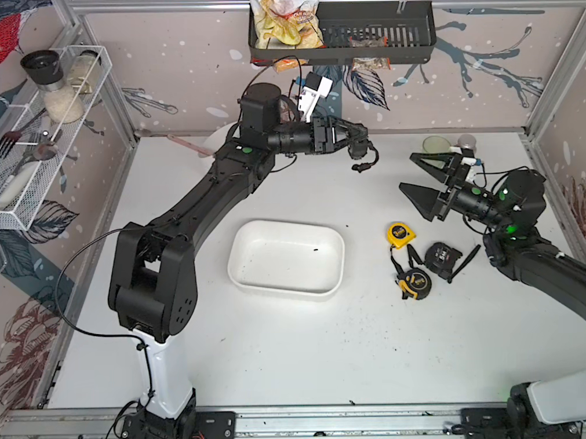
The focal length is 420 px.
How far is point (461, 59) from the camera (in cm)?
113.3
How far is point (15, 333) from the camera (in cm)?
80.4
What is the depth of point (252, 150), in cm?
68.4
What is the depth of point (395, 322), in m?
0.878
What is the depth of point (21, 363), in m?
0.812
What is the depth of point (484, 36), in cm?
107.2
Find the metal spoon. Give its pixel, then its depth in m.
(42, 150), 0.719 m
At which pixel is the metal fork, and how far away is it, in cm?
(10, 139), 72.0 cm
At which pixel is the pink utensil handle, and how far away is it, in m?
(182, 142), 1.024 m
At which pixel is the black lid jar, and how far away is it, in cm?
(62, 105), 79.2 cm
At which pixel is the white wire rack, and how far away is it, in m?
(8, 185), 0.703 m
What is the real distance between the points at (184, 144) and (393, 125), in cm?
60.7
